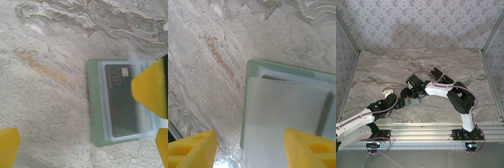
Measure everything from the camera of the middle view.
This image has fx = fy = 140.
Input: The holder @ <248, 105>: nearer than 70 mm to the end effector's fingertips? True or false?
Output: True.
